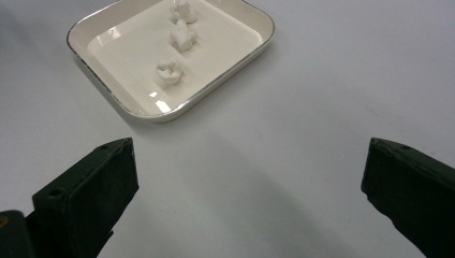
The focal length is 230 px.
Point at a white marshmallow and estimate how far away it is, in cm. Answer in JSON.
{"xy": [167, 67], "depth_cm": 18.1}
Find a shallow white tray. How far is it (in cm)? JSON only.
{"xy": [119, 42], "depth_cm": 22.8}
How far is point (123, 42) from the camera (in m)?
0.227
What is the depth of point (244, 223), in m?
0.141
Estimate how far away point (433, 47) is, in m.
0.210
